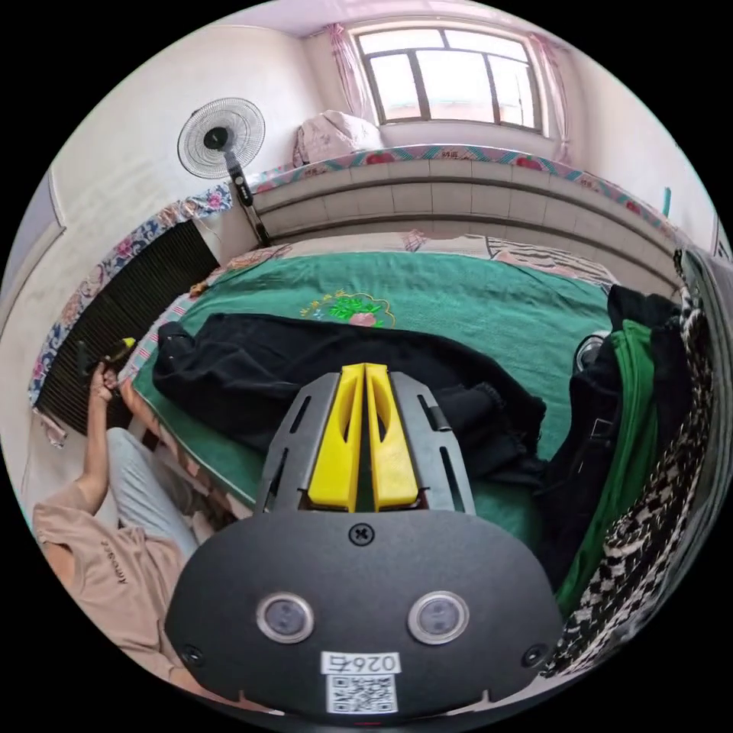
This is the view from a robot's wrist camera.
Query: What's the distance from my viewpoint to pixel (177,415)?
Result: roughly 1.066 m
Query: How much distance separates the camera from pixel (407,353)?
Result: roughly 0.970 m
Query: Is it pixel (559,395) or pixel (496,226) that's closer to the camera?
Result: pixel (559,395)
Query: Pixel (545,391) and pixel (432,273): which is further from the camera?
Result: pixel (432,273)
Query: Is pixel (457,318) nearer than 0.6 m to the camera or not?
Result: no
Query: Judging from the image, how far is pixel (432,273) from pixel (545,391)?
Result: roughly 0.971 m
